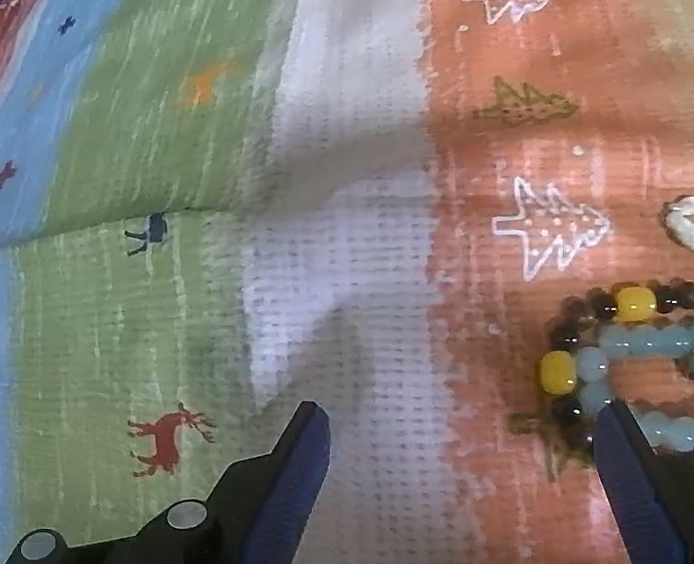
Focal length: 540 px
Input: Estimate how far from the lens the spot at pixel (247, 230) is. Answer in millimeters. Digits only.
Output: 186
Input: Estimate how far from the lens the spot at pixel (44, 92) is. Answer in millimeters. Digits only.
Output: 274
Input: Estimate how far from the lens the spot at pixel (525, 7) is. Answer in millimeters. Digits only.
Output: 223
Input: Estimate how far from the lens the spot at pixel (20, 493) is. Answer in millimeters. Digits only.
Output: 187
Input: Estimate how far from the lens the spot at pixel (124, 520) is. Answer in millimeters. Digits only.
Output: 172
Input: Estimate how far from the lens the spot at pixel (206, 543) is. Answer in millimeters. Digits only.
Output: 76
